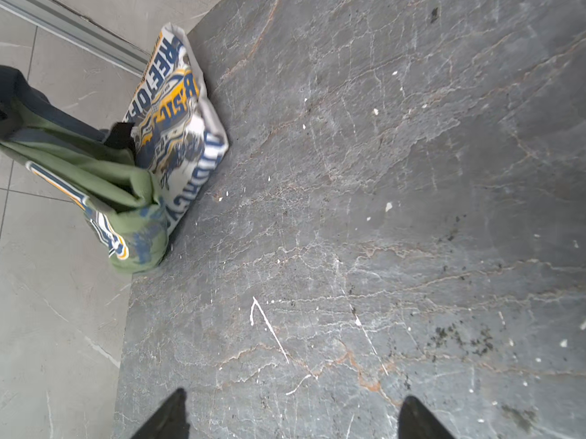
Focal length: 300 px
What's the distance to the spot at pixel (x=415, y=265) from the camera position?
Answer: 18.8 cm
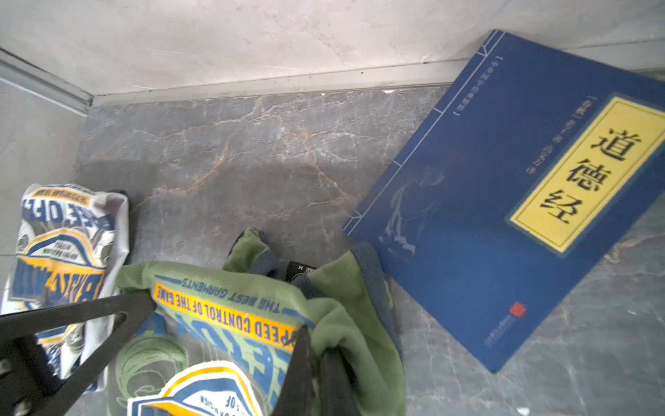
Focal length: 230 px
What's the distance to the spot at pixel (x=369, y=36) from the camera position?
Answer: 19.7 cm
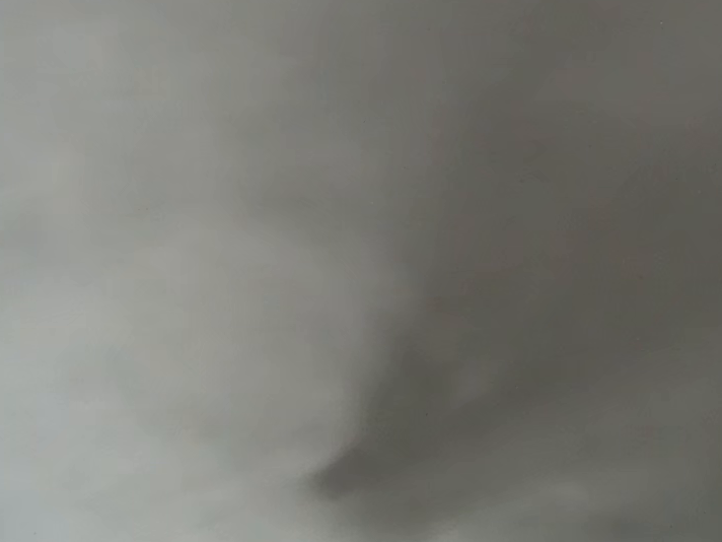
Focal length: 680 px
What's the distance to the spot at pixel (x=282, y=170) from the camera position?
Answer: 9.6 cm
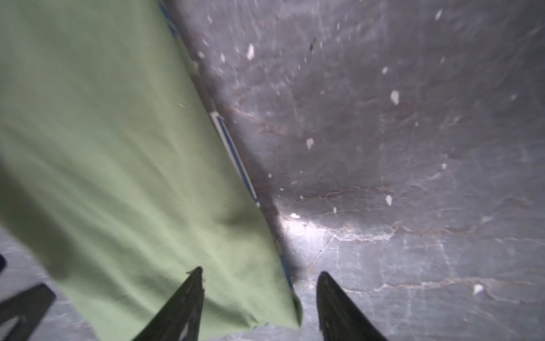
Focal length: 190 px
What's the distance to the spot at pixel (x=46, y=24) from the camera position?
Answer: 12.6 cm
